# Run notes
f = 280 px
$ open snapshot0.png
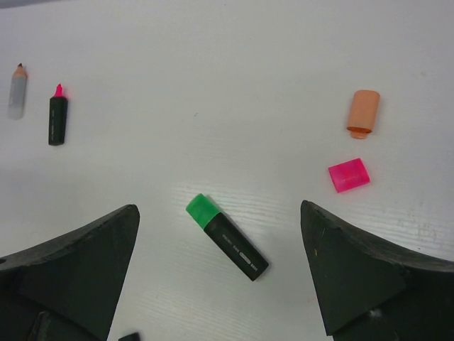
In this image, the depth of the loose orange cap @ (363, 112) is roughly 0.259 meters.
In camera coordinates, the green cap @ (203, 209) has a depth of 0.298 meters.
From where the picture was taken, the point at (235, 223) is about 0.298 meters away.
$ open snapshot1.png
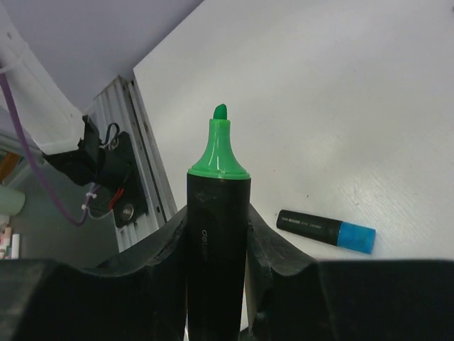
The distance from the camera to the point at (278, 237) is 0.095 meters.
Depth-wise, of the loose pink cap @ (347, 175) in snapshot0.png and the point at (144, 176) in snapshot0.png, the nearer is the loose pink cap @ (347, 175) in snapshot0.png.
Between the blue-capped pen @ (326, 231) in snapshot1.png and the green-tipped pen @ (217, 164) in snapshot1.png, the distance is 0.224 meters.
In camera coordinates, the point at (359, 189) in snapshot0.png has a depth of 0.263 meters.
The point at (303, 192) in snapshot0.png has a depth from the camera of 0.280 meters.
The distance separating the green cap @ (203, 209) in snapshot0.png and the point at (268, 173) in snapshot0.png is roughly 0.078 meters.
